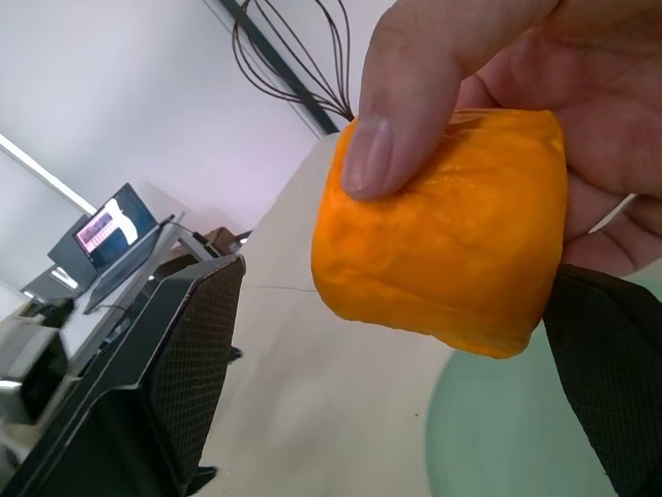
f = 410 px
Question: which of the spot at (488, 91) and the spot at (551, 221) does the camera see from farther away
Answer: The spot at (488, 91) sits farther back.

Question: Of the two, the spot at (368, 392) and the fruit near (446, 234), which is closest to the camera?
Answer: Going with the fruit near (446, 234).

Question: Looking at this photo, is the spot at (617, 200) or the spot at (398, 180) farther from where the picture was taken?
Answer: The spot at (617, 200) sits farther back.

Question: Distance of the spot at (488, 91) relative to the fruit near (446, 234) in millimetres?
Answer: Approximately 73 mm.

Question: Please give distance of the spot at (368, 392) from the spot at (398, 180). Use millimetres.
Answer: Around 289 mm, point to point.

